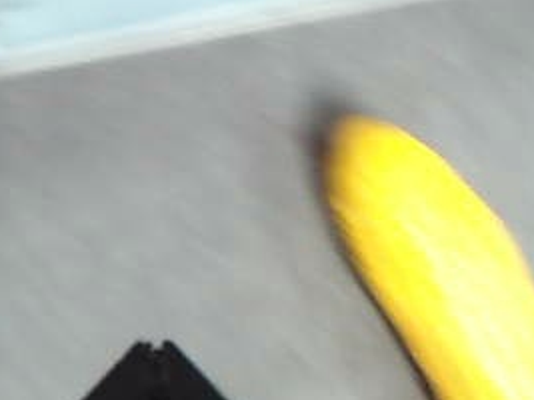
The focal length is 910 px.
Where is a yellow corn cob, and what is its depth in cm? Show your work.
Position in the image: (439, 259)
Edges: (404, 342), (526, 266)
Span in the image = √((526 − 404)² + (342 − 266)²) = 144 px
Physical span ≈ 4.5 cm
Depth = focal length × physical span / span in the image = 910 × 4.5 / 144 = 28.4 cm
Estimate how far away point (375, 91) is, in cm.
31.7
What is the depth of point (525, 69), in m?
0.35
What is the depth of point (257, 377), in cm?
28.8
